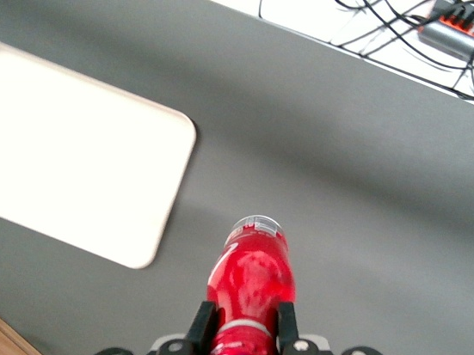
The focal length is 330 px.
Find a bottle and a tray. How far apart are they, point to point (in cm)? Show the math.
Bottle: at (249, 288), depth ≈ 14.5 cm
Tray: at (70, 155), depth ≈ 53.8 cm
Offset across the image ≈ 33.0 cm
Depth offset = 53.8 − 14.5 = 39.3 cm
Total distance = √(offset across the image² + depth offset²) = √(33.0² + 39.3²) = 51.3 cm
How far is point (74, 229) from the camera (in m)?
0.55
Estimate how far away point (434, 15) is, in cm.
50.3
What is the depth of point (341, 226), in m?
0.54
